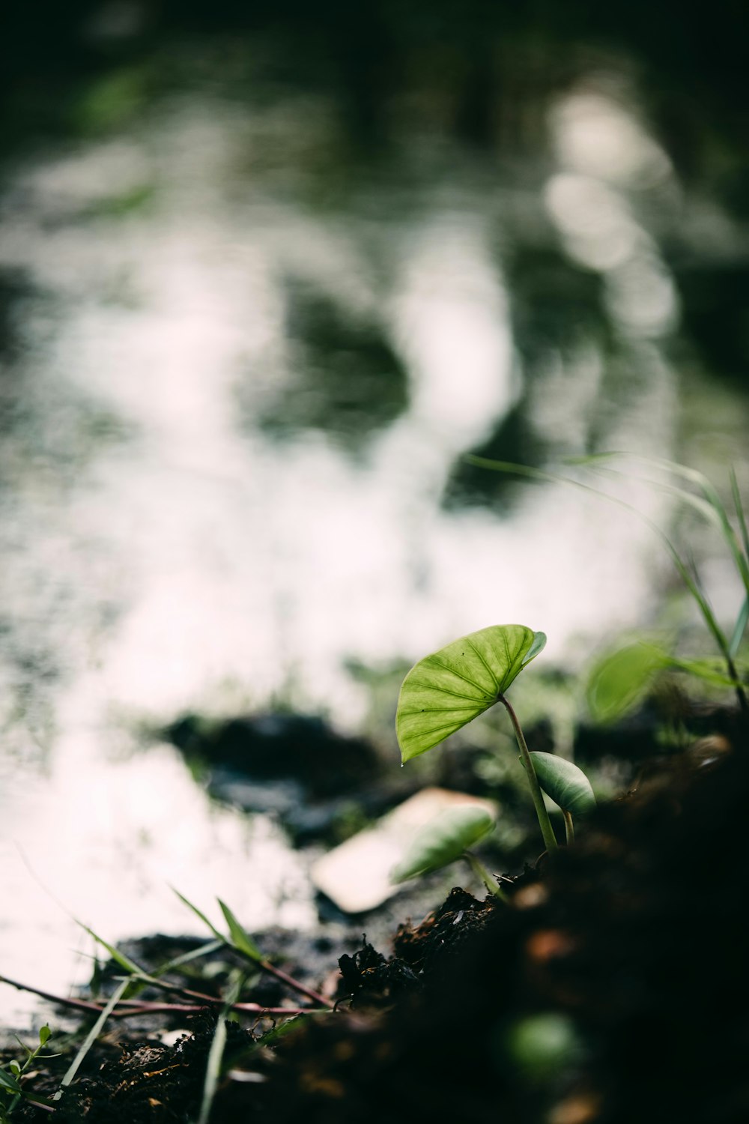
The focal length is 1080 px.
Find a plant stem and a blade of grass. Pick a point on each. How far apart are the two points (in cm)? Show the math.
Plant stem: at (531, 780), depth ~ 40.5 cm
Blade of grass: at (91, 1038), depth ~ 39.3 cm
Difference across the image ~ 18.6 cm
Depth difference = 40.5 - 39.3 = 1.2 cm
Distance = sqrt(difference across the image**2 + depth difference**2) = sqrt(18.6**2 + 1.2**2) = 18.6 cm
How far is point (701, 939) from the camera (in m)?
0.284
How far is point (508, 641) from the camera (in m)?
0.395
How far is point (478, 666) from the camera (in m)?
0.405
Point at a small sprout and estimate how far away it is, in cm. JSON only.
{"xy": [469, 695], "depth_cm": 41.5}
